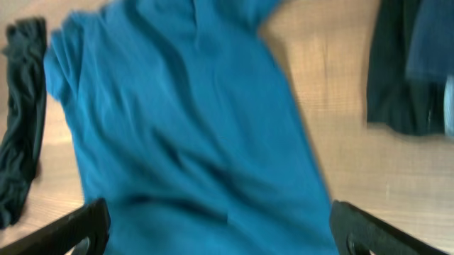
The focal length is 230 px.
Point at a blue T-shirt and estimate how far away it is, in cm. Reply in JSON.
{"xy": [167, 84], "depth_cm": 39.1}
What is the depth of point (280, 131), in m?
0.307
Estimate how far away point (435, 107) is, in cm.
20.8
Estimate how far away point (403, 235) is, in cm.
6.5
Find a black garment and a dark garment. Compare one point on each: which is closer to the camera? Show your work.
Black garment: at (24, 52), depth: about 56.3 cm
Dark garment: at (404, 101), depth: about 22.9 cm
Depths: 22.9 < 56.3
Answer: dark garment
